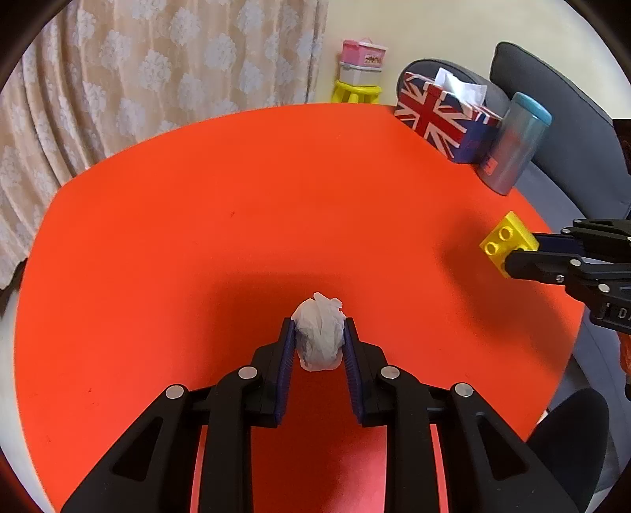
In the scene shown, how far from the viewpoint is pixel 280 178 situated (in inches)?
9.02

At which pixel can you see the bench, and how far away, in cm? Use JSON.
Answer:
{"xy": [197, 236], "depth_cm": 18.0}

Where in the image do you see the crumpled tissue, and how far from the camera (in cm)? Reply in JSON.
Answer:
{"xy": [320, 331], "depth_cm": 10.9}

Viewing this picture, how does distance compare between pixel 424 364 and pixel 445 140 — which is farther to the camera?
pixel 445 140

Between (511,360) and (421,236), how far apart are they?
0.461ft

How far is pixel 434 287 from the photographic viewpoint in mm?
177

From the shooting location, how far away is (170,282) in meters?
0.15

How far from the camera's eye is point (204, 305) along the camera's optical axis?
15.0 centimetres

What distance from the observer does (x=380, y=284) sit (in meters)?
0.17

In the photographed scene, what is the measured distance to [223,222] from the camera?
0.624ft

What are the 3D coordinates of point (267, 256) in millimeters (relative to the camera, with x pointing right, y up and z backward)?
(-37, 8, -176)

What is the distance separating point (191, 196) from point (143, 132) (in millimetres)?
891

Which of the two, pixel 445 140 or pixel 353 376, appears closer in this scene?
pixel 353 376

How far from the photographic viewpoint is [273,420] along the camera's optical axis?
0.07 metres

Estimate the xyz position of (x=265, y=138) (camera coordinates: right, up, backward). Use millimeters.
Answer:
(-68, 165, -274)

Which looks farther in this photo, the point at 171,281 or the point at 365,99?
the point at 365,99

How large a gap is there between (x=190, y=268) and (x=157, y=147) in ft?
0.77

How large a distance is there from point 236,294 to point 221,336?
0.101 feet

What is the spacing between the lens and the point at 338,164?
0.25m
